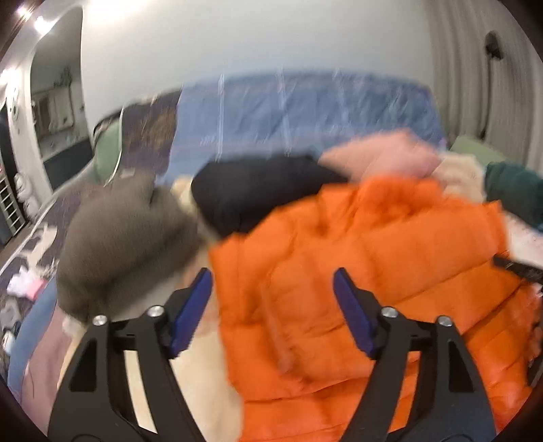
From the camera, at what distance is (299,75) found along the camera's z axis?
2.920 feet

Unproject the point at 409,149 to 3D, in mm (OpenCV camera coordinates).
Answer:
(253, -126, 312)

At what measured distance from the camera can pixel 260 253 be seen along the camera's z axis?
0.691 feet

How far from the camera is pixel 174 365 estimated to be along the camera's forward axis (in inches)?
5.92

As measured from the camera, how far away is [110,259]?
0.642 feet

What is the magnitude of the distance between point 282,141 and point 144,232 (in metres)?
0.788

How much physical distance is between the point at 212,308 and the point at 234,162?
0.241 m

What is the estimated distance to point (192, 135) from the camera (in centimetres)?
89.6

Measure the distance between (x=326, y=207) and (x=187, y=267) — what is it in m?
0.202

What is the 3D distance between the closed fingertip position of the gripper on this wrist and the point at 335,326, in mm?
65

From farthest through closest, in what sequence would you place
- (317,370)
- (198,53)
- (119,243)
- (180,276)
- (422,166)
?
(198,53), (422,166), (180,276), (119,243), (317,370)

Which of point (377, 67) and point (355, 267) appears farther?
point (377, 67)

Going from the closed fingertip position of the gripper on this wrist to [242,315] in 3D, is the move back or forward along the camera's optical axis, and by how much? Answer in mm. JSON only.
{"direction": "forward", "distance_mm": 28}

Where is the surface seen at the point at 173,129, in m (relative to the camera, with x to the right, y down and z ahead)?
(-0.498, -0.444, 0.902)

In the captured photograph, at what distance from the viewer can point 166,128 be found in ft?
2.965

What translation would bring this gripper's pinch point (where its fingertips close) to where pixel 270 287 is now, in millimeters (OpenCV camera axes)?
(-1, 20, 29)

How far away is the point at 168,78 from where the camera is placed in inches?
35.97

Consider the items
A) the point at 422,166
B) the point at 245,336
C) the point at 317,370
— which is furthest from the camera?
the point at 422,166

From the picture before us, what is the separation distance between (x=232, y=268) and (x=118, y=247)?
14.8 centimetres

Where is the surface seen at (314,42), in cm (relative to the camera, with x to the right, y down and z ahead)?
(23.7, -99.6, 86.3)

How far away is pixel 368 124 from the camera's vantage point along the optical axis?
2.886ft

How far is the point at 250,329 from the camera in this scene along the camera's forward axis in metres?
0.150

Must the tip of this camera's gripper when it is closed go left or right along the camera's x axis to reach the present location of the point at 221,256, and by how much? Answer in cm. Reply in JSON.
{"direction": "left", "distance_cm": 5.2}

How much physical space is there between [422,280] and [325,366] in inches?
4.72

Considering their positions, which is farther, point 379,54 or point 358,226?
point 379,54

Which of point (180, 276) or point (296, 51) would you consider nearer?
point (180, 276)

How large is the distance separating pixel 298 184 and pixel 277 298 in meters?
0.193
